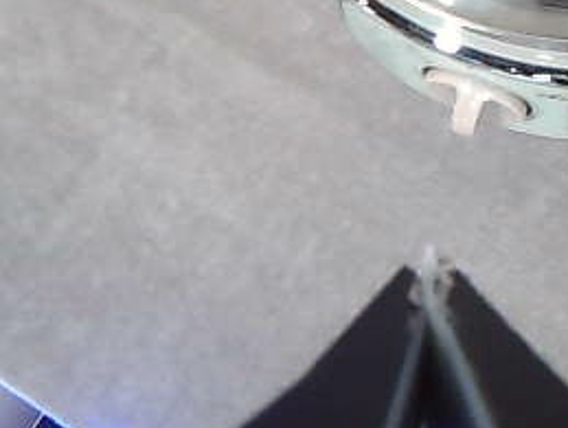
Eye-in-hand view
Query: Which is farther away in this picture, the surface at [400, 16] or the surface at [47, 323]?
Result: The surface at [47, 323]
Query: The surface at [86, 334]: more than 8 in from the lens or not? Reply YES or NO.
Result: YES
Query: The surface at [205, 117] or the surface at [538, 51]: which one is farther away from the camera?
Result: The surface at [205, 117]
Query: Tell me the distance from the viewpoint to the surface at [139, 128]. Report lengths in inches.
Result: 18.3 in
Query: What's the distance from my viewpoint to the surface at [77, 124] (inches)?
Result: 18.6 in
